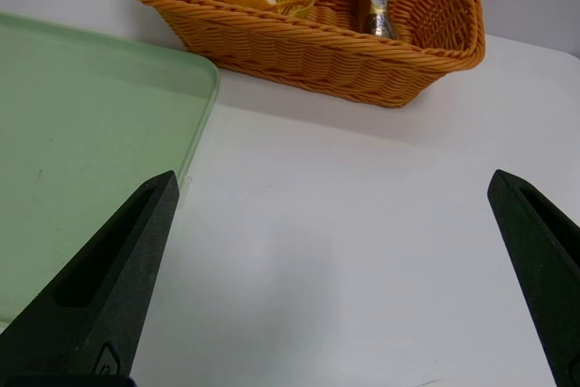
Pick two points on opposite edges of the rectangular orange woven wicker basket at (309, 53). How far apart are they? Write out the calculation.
True size: about 26.0 cm
Edges: (181, 40), (484, 40)
Apparent size = 484 - 181 = 303 px
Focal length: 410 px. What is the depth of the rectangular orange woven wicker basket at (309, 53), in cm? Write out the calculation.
Depth = focal length * true size / apparent size = 410 * 26.0 / 303 = 35.2 cm
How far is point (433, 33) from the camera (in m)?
0.409
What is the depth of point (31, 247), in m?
0.276
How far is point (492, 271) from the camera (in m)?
0.318
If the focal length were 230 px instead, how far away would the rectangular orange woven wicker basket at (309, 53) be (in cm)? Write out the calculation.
Depth = focal length * true size / apparent size = 230 * 26.0 / 303 = 19.7 cm
